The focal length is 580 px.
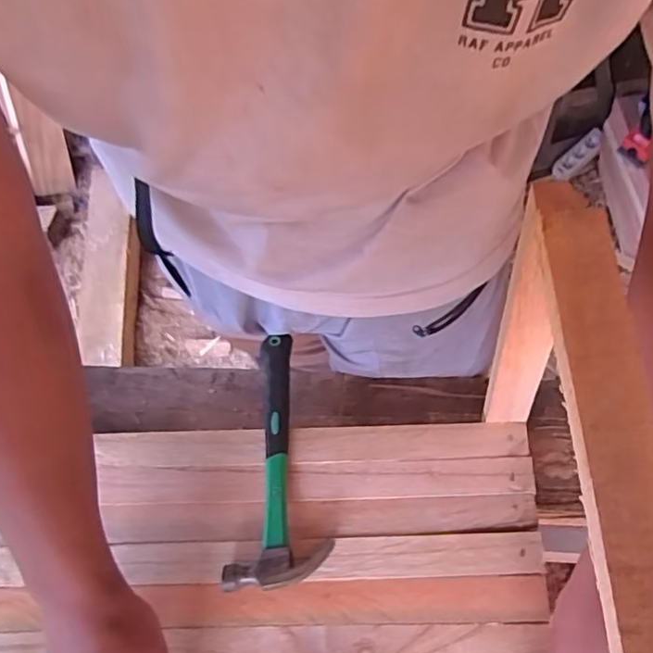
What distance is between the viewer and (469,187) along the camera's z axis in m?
0.480

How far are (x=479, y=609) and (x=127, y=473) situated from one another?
358 millimetres

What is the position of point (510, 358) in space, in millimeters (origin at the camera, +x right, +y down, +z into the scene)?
(151, 29, 462)

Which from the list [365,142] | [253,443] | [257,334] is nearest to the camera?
[365,142]

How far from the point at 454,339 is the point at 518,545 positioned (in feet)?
0.681

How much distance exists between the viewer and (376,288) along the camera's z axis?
52.2 centimetres

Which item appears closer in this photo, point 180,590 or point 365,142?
point 365,142

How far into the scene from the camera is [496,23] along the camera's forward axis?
26.9 cm

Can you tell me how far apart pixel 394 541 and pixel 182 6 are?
1.326ft

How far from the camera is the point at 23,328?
0.376 m

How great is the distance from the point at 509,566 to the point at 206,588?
27.0cm

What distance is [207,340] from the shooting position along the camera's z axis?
58.23 inches

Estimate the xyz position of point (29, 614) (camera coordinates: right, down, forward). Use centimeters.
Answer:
(-27.0, 26.6, 51.9)

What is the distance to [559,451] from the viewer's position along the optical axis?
0.557 m

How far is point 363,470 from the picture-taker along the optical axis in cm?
54.3

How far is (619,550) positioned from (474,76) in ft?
0.740

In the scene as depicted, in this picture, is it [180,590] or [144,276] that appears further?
[144,276]

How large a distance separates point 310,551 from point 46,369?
0.835ft

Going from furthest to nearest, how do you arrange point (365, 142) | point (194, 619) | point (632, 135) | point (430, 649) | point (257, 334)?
point (632, 135), point (257, 334), point (194, 619), point (430, 649), point (365, 142)

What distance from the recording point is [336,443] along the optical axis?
56.4 centimetres

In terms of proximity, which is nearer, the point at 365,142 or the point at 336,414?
the point at 365,142

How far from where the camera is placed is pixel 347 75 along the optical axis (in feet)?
0.964

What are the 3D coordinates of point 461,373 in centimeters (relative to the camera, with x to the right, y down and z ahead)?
(14.7, 5.4, 61.1)
